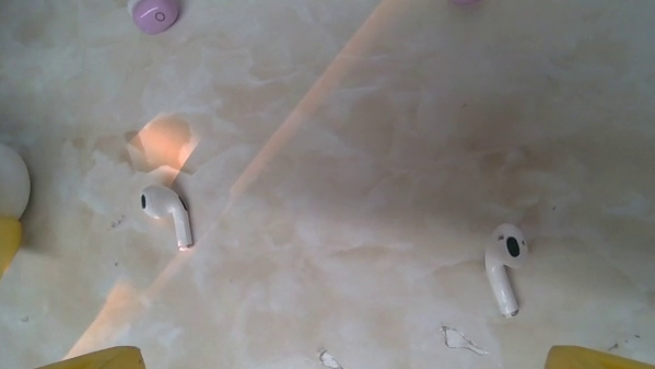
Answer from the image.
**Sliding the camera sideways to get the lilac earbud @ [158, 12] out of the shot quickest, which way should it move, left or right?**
right

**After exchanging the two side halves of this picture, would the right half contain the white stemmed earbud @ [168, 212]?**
yes

